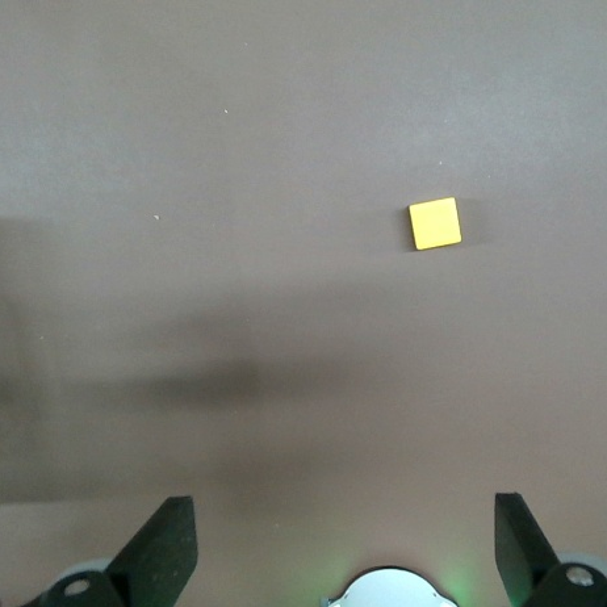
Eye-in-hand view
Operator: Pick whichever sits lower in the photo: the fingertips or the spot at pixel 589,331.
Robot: the fingertips
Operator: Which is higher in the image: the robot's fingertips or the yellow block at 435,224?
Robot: the yellow block at 435,224
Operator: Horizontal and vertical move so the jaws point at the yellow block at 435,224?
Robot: right: 76 mm, then up: 115 mm
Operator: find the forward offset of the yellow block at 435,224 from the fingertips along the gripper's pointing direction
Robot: 409 mm
